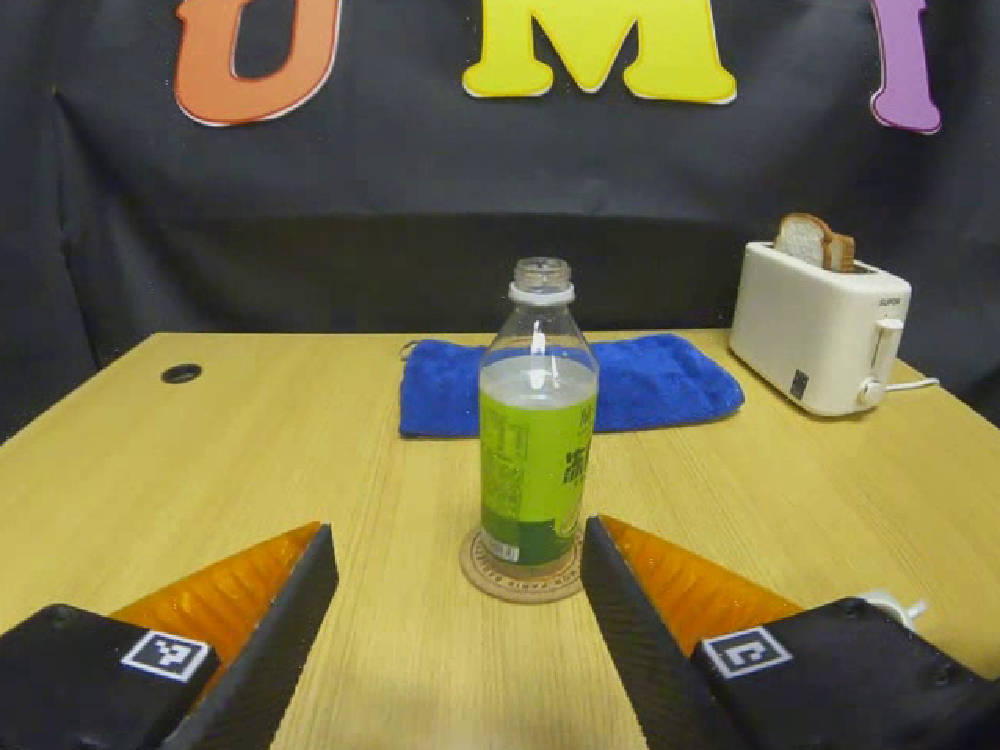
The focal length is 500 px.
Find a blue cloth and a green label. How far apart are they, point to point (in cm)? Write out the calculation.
Blue cloth: pixel (668, 386), depth ≈ 44.9 cm
Green label: pixel (536, 438), depth ≈ 21.2 cm
Gap across the image ≈ 16.8 cm
Depth gap = 44.9 − 21.2 = 23.7 cm
Distance = √(gap across the image² + depth gap²) = √(16.8² + 23.7²) = 29.1 cm
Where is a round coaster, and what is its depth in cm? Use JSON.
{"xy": [528, 587], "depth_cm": 24.8}
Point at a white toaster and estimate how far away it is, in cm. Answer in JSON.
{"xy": [814, 336], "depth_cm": 39.6}
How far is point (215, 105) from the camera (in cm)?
57.8
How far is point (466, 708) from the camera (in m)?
0.171
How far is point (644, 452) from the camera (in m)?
0.380
